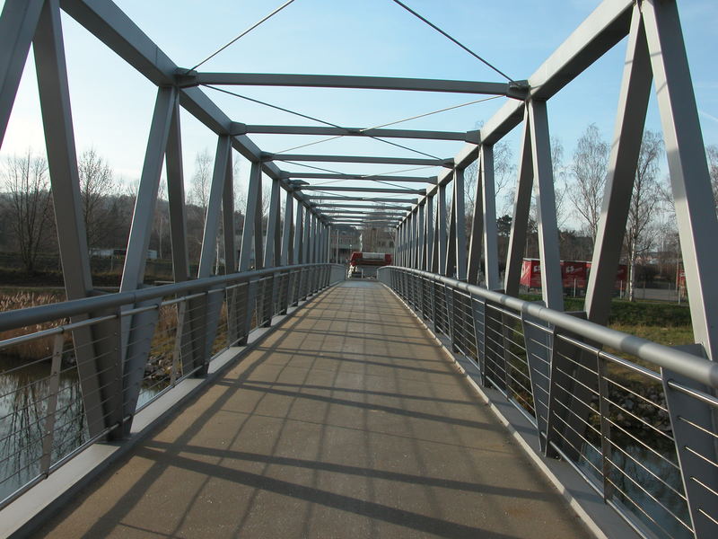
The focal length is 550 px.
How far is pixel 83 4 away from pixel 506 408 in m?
3.88

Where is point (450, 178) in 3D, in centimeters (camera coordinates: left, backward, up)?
(-182, -1110, 182)

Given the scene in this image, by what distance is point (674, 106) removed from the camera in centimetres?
254

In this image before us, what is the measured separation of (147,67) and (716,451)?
468cm

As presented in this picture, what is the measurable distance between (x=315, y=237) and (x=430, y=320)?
15.9 metres

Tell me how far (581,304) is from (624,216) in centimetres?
2359

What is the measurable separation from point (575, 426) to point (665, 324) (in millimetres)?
22417

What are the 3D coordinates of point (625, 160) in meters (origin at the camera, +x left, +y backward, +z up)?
(-1.47, -3.07, 0.60)

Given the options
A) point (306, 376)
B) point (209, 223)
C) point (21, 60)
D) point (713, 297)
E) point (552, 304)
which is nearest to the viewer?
point (713, 297)

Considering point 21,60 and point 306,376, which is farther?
point 306,376

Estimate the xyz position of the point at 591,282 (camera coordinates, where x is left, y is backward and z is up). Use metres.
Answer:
(-1.35, -3.21, -0.08)

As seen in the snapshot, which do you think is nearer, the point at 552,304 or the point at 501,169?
the point at 552,304

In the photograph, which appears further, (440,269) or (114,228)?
(114,228)

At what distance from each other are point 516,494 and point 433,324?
5222 millimetres

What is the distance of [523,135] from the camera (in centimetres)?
503

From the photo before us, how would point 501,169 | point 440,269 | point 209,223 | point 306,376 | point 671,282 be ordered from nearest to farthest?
point 306,376
point 209,223
point 440,269
point 501,169
point 671,282

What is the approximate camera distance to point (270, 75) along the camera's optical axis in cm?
561

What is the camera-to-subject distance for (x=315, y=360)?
5758 mm

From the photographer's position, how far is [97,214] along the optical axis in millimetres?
18375

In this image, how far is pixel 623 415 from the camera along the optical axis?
10.7 meters

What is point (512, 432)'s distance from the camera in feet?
11.5

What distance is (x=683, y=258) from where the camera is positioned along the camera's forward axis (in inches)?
101

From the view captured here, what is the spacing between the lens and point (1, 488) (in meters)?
4.75
